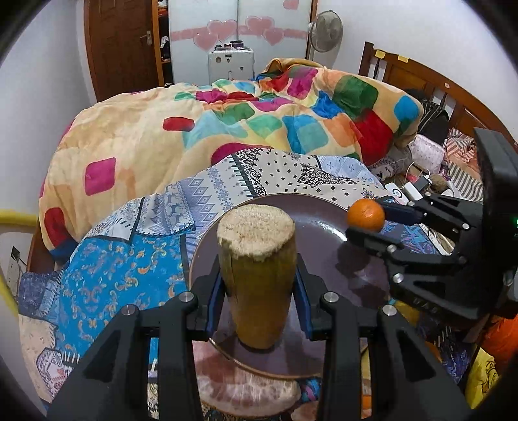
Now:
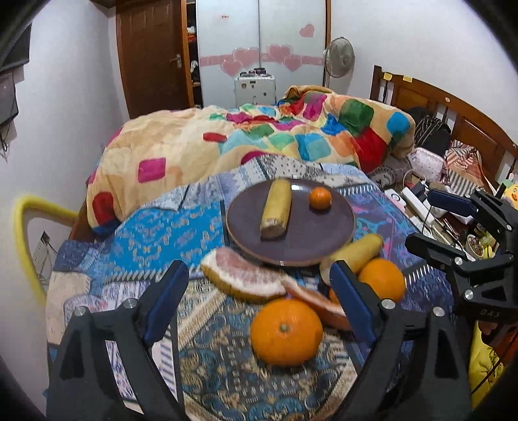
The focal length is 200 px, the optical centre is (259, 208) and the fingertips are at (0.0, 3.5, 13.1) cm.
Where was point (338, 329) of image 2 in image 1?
out of view
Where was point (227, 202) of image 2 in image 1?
[192, 238]
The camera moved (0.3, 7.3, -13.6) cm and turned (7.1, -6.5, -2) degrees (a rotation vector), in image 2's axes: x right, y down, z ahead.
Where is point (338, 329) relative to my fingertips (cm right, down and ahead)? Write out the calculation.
In image 1: out of view, so can't triangulate
Estimated depth: about 17.6 cm
Right of the camera: about 8.5 cm
Down from the camera: about 13.1 cm
Offset = (right, down, depth) - fingertips = (8.5, 13.1, 17.6) - (0.0, 3.5, 13.1) = (8.5, 9.6, 4.5) cm
Between the fingers? no
